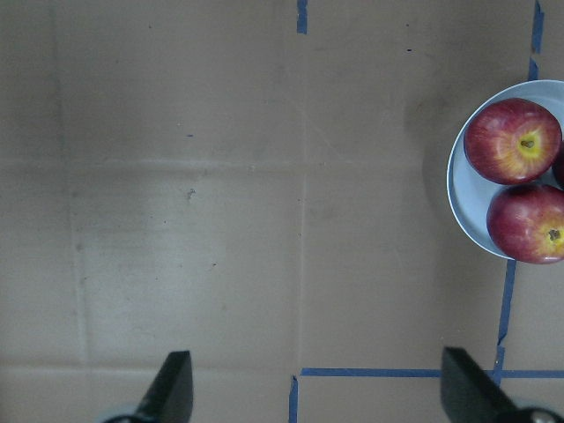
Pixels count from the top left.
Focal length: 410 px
<question>How far to the side of the end effector does the plate seen at (x=471, y=191) lie?
A) 18.3 cm left
B) 18.3 cm right</question>
<answer>B</answer>
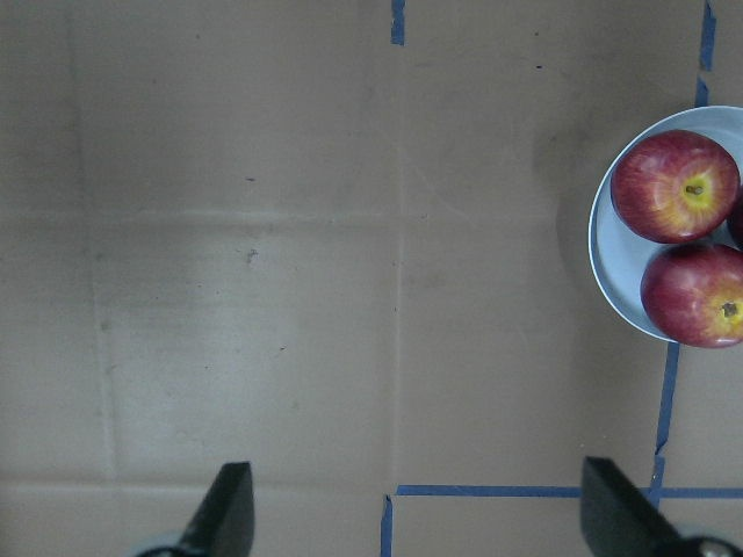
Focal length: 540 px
<question>How far to the side of the end effector does the plate seen at (x=620, y=254) lie?
A) 18.3 cm right
B) 18.3 cm left</question>
<answer>A</answer>
